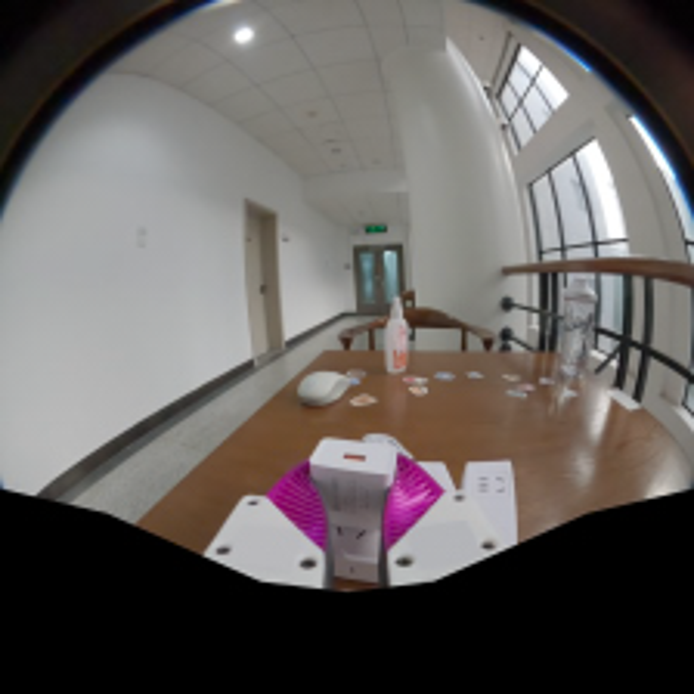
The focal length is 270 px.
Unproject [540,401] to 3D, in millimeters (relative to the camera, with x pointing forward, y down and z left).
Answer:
(356, 91, -318)

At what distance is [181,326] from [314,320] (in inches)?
138.49

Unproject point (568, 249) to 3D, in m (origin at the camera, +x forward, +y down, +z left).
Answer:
(3.865, -2.003, -4.573)

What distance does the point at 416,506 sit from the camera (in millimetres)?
92

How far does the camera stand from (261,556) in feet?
0.20

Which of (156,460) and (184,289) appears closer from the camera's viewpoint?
(156,460)

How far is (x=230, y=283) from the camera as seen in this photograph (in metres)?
2.82

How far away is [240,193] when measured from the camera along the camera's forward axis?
2.81 meters

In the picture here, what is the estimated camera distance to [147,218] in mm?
1500

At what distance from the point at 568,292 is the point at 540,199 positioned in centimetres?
659.9

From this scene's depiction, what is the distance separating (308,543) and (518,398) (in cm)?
42.9

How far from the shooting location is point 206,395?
7.751 ft

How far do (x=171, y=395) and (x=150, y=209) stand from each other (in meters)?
1.57

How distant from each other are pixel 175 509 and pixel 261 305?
3.89 metres

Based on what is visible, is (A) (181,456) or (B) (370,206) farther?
(B) (370,206)

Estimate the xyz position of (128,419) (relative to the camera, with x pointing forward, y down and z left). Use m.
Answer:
(1.400, 0.530, 1.576)

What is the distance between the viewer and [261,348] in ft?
12.54

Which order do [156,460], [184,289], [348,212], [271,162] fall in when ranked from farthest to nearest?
1. [348,212]
2. [271,162]
3. [184,289]
4. [156,460]

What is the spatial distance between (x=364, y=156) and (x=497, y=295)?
4029mm

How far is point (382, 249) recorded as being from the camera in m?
7.09

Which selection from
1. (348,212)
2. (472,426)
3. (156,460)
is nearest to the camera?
(472,426)

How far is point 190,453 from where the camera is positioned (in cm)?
141.5

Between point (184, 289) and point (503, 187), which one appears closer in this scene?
point (503, 187)
